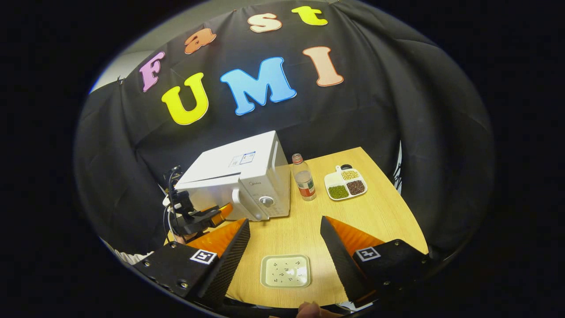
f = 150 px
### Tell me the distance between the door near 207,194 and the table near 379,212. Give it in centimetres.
About 57.4 centimeters.

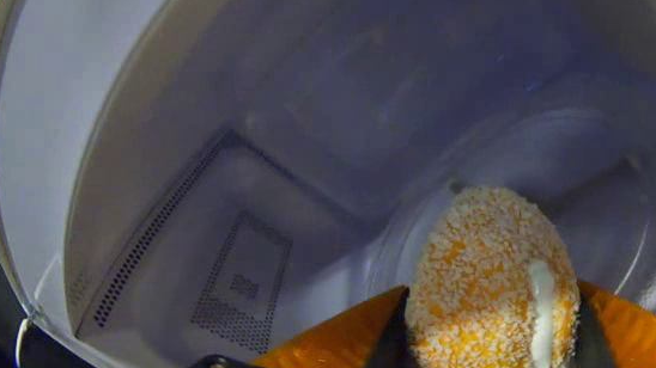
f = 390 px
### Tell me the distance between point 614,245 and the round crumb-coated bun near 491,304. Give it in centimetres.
About 9.2 centimeters.

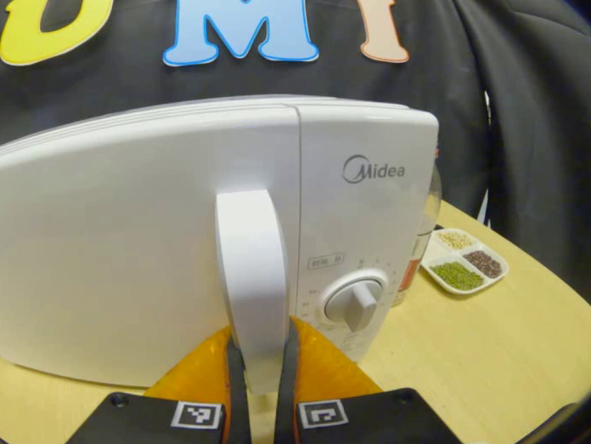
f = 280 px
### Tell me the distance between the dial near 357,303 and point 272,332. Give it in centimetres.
About 5.8 centimeters.

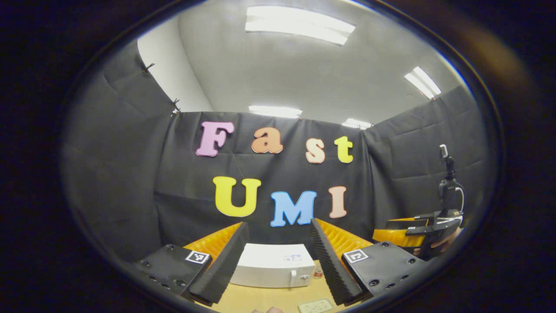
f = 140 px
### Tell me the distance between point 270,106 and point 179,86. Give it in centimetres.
About 214.6 centimeters.

